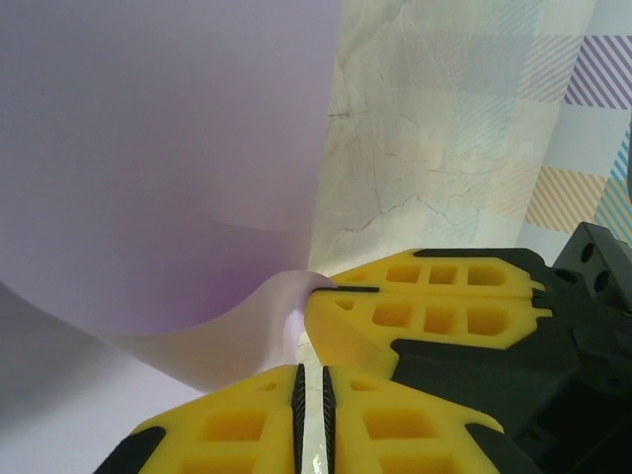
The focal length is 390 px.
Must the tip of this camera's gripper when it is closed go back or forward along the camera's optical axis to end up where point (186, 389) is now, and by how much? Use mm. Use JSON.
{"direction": "forward", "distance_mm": 22}

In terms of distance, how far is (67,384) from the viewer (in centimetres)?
8.5

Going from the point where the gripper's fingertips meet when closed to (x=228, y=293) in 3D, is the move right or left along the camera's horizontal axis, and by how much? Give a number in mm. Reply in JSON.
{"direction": "left", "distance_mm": 25}

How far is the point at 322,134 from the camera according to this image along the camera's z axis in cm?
12.8

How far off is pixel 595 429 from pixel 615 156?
539mm

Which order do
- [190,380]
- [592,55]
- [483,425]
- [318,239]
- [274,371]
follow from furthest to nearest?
[592,55], [318,239], [190,380], [274,371], [483,425]

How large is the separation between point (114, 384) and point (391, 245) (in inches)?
5.63

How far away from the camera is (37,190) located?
69 millimetres

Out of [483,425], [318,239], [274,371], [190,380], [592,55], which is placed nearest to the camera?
[483,425]

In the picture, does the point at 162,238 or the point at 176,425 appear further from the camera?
the point at 162,238

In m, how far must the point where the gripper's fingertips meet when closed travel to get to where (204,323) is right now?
0.038

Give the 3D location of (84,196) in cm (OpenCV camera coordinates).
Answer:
(-4.4, -0.8, 7.5)

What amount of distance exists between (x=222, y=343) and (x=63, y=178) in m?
0.067

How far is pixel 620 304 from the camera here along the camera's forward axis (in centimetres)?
10.1

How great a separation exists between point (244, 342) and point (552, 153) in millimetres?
559

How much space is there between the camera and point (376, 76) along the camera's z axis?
14.2 centimetres

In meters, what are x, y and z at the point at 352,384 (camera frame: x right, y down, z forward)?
(0.008, 0.029, 0.078)

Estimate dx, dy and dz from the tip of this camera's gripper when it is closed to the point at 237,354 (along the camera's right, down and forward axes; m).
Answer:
(-0.024, 0.002, 0.031)

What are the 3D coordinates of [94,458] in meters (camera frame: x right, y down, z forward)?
(-0.054, 0.055, 0.096)

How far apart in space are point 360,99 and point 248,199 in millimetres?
60

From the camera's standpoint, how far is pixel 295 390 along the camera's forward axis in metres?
0.077

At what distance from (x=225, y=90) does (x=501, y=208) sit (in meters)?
0.367

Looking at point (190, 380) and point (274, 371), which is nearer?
point (274, 371)

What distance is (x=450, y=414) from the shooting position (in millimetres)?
66

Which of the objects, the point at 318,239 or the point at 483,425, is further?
the point at 318,239

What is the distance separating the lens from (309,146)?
0.125 m

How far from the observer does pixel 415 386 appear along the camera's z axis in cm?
9.2
